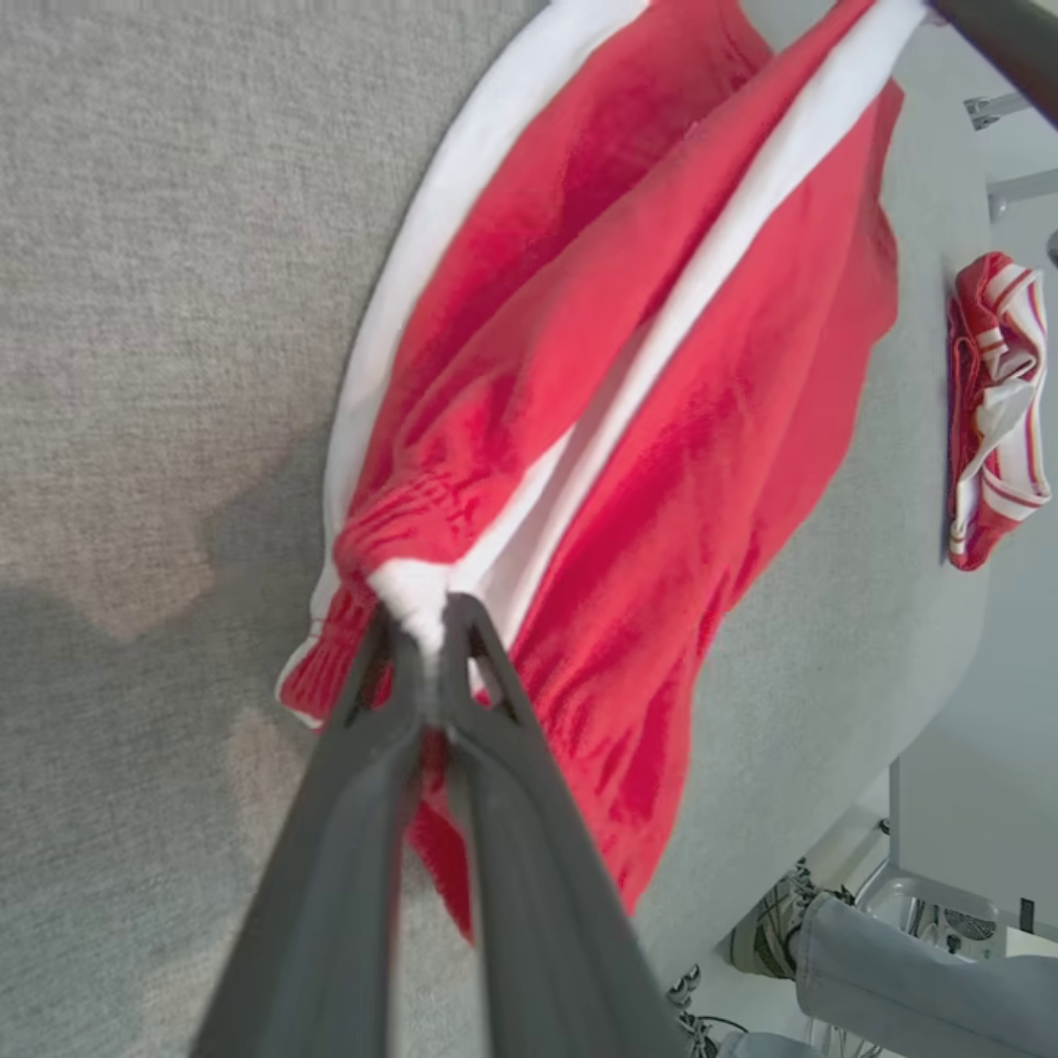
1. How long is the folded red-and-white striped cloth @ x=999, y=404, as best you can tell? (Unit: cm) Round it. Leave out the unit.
18
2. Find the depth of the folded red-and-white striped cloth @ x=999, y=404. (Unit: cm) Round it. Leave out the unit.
44
